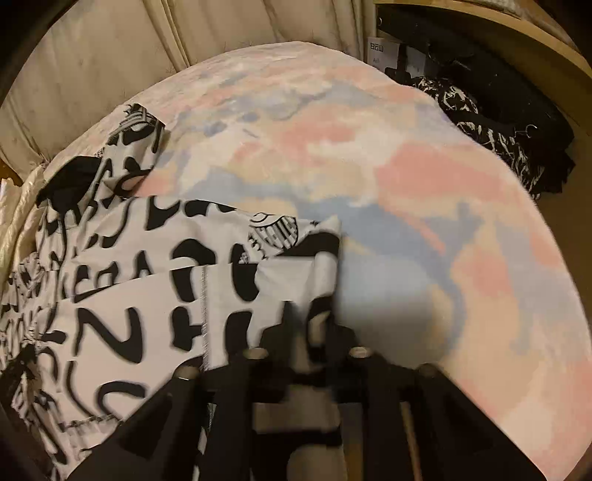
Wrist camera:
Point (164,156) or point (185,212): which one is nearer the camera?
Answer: Point (185,212).
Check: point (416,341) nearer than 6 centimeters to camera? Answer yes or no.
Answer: No.
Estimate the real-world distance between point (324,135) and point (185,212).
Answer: Around 16.2 centimeters.
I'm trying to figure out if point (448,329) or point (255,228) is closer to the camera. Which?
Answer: Point (448,329).
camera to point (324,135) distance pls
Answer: Around 22.6 centimeters.
